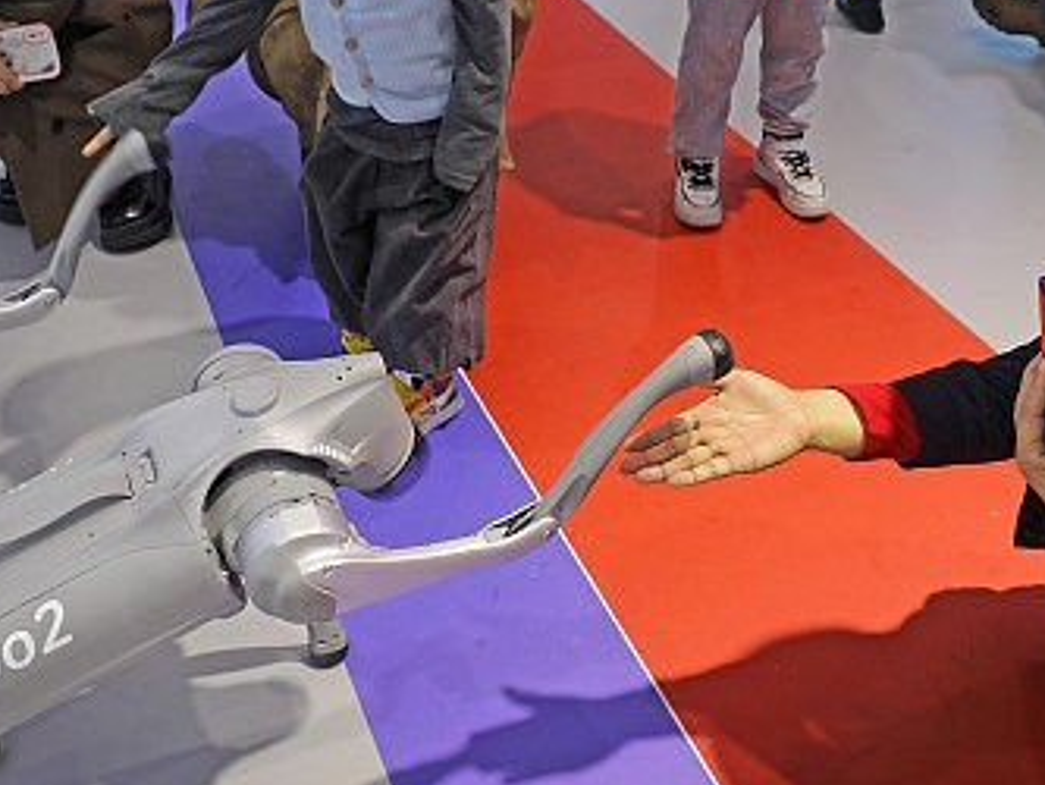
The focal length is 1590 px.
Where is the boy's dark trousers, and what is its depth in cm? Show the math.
Location: (400, 252)
Edges: (324, 133), (469, 362)
Apparent size = sqrt((469 - 324)^2 + (362 - 133)^2) = 271 px
Actual size ≈ 34.0 cm
Depth = focal length * actual size / apparent size = 1590 * 34.0 / 271 = 199.5 cm
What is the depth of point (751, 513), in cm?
197.4
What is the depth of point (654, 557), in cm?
191.7
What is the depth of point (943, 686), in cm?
174.5
